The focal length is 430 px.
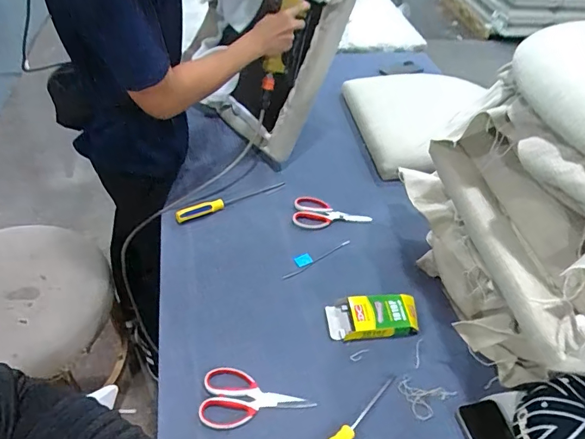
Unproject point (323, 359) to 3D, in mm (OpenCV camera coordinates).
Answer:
(59, 265, 820)

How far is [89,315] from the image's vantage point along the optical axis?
1.081 m

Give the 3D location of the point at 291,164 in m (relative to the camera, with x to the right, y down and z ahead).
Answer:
(-0.002, -0.147, 1.165)

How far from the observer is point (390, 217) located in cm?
107.0

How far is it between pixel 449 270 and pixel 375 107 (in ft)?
2.015

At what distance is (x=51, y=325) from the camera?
1.045 meters

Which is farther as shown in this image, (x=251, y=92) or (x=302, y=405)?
(x=251, y=92)

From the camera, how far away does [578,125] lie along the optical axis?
519 millimetres

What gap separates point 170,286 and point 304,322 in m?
0.291

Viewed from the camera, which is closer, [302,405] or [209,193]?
[302,405]

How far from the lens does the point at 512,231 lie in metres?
0.680

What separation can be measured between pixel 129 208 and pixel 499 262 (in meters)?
0.921

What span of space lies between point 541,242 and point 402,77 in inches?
35.29

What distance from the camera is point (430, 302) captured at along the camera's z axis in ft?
2.963

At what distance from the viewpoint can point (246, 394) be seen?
2.466 feet

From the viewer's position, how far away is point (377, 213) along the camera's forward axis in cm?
107.4

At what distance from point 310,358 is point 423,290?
288 millimetres

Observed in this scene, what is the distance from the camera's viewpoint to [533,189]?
2.108 ft

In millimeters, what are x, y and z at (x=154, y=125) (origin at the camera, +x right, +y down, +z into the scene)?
(-300, -204, 944)

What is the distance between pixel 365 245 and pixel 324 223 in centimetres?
11.4

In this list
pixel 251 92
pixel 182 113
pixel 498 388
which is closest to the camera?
pixel 498 388

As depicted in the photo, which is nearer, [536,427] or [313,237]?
[536,427]

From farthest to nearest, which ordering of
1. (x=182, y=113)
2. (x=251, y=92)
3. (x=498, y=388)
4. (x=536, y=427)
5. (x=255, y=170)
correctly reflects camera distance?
(x=251, y=92) > (x=255, y=170) > (x=182, y=113) > (x=498, y=388) > (x=536, y=427)
